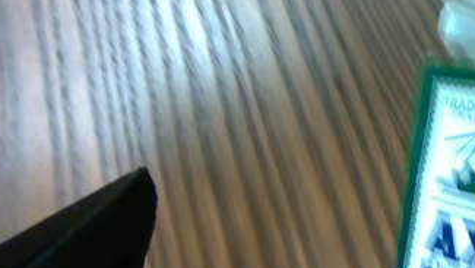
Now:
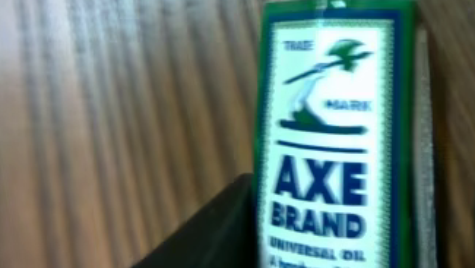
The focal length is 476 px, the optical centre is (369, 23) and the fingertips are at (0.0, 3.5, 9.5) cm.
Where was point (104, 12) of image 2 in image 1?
[125, 127]
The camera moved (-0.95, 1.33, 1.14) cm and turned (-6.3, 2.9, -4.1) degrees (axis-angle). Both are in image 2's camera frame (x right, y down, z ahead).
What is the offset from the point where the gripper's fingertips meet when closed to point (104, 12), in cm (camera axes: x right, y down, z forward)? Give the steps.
In image 1: (125, 127)
Lens distortion: small
Corrected for the turn = (125, 127) rotated by (6.3, -2.9, 4.1) degrees = (93, 57)
Disparity in y = 57 − 12 = 45 px
Pixels from centre = 57 − 23 = 34 px
Depth = (focal length × move down − pixels from centre × move ahead) ÷ disparity = (476 × 1.33 − 34 × 1.14) ÷ 45 = (633.08 − 38.76) ÷ 45 = 594.32 ÷ 45 = 13.2 cm
Right of the camera = (x − centre x) × depth ÷ focal length = (104 − 369) × 13.2 ÷ 476 = -7.3 cm
Down from the camera = (y − centre y) × depth ÷ focal length = (12 − 23) × 13.2 ÷ 476 = -0.3 cm
From the fingertips = (right, down, depth) − fingertips = (-7.3, -0.3, 13.2) − (0.0, 3.5, 9.5) = (-7.3, -3.8, 3.7) cm
Between the fingers? no
